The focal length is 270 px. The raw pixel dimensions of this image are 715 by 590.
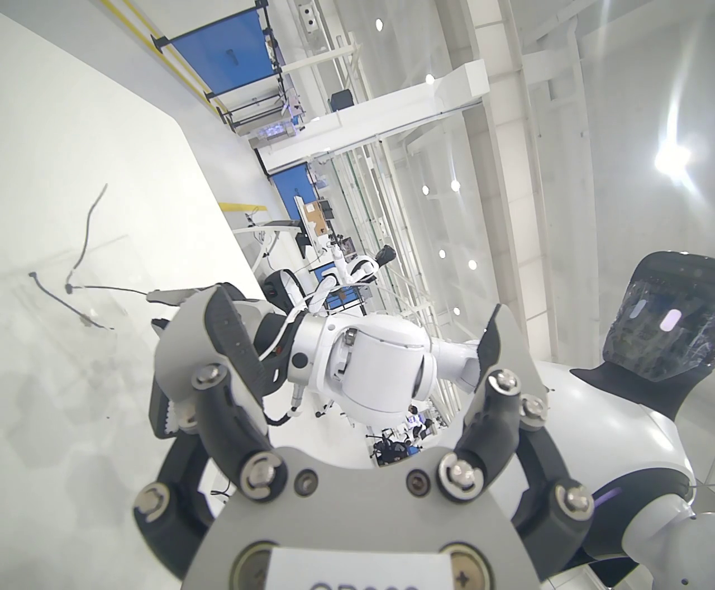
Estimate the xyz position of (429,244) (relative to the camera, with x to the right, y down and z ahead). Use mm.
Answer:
(1548, -1184, 6286)

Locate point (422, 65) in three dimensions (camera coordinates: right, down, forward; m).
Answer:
(0.957, -3.802, 4.248)

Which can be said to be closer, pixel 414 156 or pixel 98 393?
pixel 98 393

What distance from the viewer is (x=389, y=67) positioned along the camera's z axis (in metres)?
4.81

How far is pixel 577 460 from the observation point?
1.024 ft

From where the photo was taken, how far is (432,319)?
6.60 m

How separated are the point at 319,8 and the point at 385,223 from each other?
3.98 m

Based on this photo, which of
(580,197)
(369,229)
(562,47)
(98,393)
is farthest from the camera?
(369,229)

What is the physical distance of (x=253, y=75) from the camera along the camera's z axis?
3.46 metres

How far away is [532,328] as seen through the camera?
4476mm

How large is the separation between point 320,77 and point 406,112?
1.88 metres

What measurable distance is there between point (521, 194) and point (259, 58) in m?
3.90

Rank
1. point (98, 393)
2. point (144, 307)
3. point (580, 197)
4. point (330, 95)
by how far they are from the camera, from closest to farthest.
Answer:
point (98, 393)
point (144, 307)
point (580, 197)
point (330, 95)

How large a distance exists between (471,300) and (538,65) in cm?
401.2

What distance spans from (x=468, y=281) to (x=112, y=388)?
5.88m

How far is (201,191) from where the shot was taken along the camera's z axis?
659 mm

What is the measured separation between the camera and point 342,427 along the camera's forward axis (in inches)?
150.17

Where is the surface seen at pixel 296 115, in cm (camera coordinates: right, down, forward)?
(-129.0, -343.5, 499.7)

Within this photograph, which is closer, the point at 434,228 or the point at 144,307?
the point at 144,307

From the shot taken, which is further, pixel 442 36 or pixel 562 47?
pixel 442 36

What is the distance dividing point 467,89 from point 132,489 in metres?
4.55

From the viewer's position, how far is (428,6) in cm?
370.7

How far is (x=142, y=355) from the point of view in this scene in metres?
0.30
